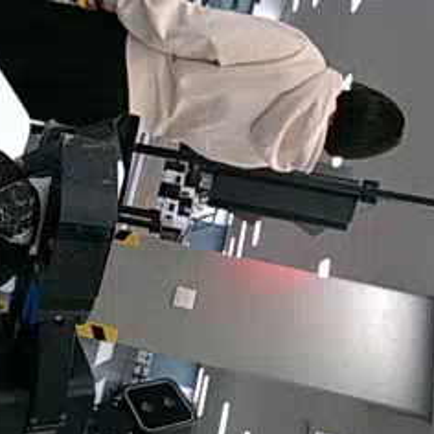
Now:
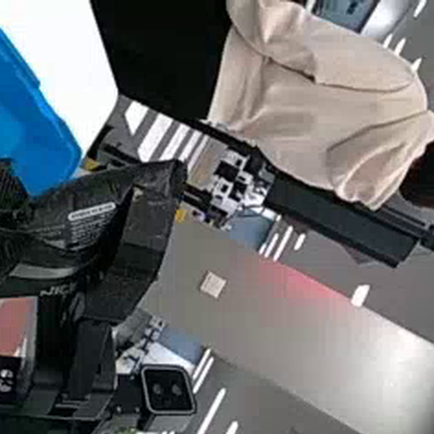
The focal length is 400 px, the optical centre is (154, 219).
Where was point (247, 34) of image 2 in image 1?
[143, 36]
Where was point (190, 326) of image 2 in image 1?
[174, 345]
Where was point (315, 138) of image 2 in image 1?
[236, 119]
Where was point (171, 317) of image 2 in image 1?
[154, 341]
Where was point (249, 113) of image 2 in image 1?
[168, 111]
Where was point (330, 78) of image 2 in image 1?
[232, 58]
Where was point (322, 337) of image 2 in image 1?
[301, 316]
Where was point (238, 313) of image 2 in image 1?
[216, 318]
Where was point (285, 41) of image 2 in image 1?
[182, 34]
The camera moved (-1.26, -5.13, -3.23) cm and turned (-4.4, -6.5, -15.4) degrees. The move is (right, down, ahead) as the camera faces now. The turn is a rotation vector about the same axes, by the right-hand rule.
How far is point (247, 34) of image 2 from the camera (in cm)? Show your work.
Same point in image 1: (143, 36)
Lens distortion: small
Without the rotation = (143, 36) rotated by (4.4, 6.5, 15.4) degrees = (244, 6)
Disparity in y = 6 − 34 = -28 px
Pixels from centre = 6 − 219 = -213 px
Depth = (focal length × move down − pixels from centre × move ahead) / disparity = (400 × (-5.13) − (-213) × (-3.23)) / (-28) = (-2052 − 687.99) / (-28) = -2739.99 / (-28) = 97.9 cm
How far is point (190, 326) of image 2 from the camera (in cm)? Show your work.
Same point in image 1: (174, 345)
Lens distortion: small
Without the rotation = (174, 345) rotated by (4.4, 6.5, 15.4) degrees = (189, 320)
Disparity in y = 320 − 326 = -6 px, too small to triangulate
Estimated depth ≈ 262.9 cm
